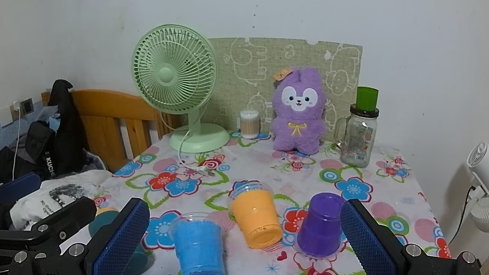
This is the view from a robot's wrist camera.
(1) Which half of the picture would contain the purple cup at (x=320, y=224), left or right, after a flip that keeps the top and bottom edges where they are?
Solution: left
(2) Suppose the fuzzy purple plush rabbit and the blue cup at (x=199, y=249) were aligned directly in front of the lens, one behind the other. Which would be hidden, the fuzzy purple plush rabbit or the blue cup at (x=199, y=249)?
Solution: the fuzzy purple plush rabbit
(3) Taking the top-left corner as the origin, which would have the maximum y pixel coordinate, the fuzzy purple plush rabbit or the blue cup at (x=199, y=249)?
Solution: the blue cup
(4) Shove the purple cup at (x=320, y=224) away from the blue cup at (x=199, y=249): does it go right or left in this picture?
Solution: right
(5) Cutting the photo along a vertical line between the fuzzy purple plush rabbit and the blue cup at (x=199, y=249), which half, right or left, would the fuzzy purple plush rabbit end up in?
Solution: right
(6) If a gradient fades the image to black at its top edge, which of the purple cup at (x=320, y=224) or the fuzzy purple plush rabbit would be dimmed more?
Solution: the fuzzy purple plush rabbit
